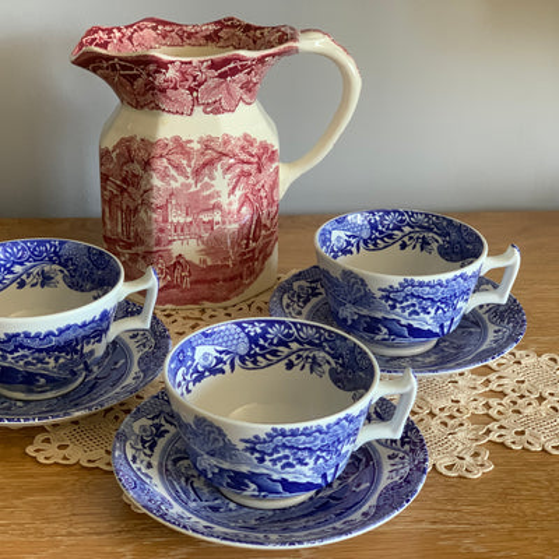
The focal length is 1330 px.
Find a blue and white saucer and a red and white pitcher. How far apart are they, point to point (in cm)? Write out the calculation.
Blue and white saucer: at (263, 528), depth ≈ 59.0 cm
Red and white pitcher: at (200, 150), depth ≈ 75.1 cm
Difference in the image plane ≈ 18.6 cm
Depth difference = 75.1 - 59.0 = 16.1 cm
Straight-line distance = √(difference in the image plane² + depth difference²) = √(18.6² + 16.1²) = 24.6 cm
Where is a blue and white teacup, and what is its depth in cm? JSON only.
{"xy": [277, 405], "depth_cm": 66.3}
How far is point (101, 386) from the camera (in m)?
0.691
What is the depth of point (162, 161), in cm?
75.0
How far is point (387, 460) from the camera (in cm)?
62.6
